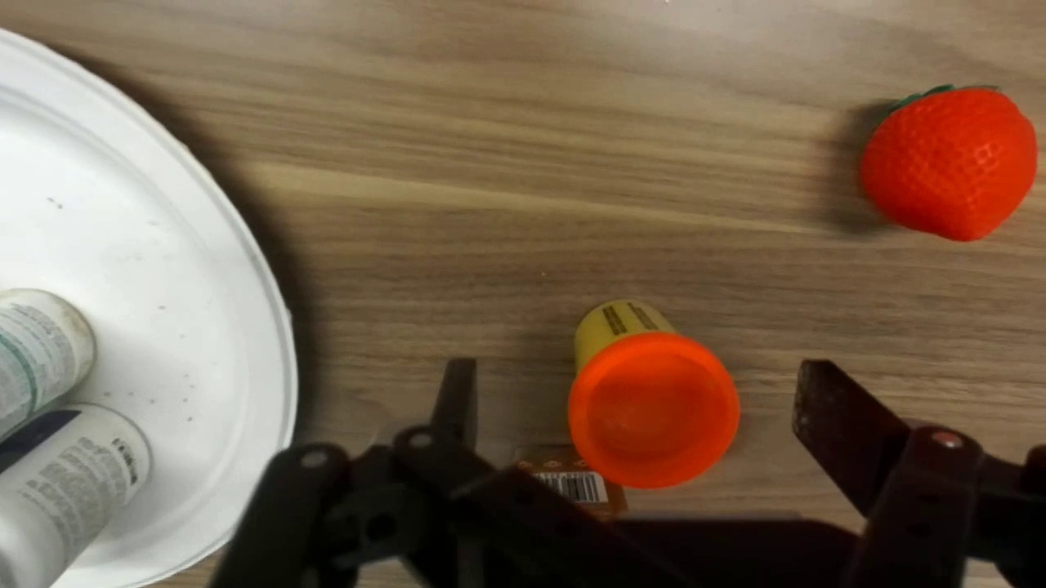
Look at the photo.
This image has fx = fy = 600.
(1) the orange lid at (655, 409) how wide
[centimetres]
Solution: roughly 5.0cm
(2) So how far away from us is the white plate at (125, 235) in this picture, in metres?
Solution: roughly 0.209m
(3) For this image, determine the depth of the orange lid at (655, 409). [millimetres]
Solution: roughly 180mm
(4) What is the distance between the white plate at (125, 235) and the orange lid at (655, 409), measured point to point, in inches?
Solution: roughly 7.5in
